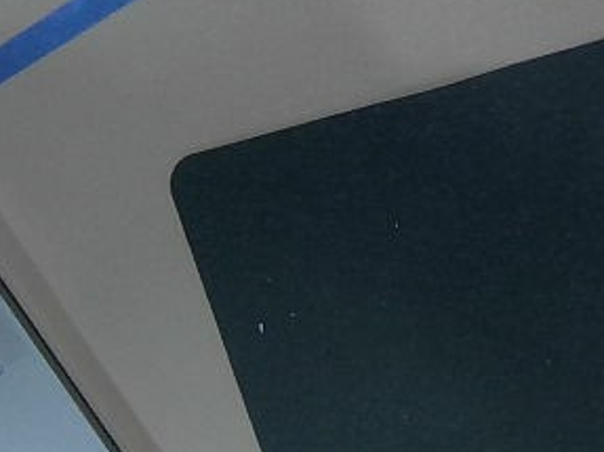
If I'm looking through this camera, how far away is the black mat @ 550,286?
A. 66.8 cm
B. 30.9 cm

B

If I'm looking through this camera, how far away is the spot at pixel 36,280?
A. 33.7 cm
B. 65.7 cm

A

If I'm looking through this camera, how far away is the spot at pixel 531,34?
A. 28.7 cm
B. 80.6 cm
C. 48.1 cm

A

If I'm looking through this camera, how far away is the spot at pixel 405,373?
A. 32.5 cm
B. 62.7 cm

A

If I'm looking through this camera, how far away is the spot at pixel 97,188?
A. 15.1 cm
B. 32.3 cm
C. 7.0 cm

B

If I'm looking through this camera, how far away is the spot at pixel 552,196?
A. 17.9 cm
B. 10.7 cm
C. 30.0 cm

C

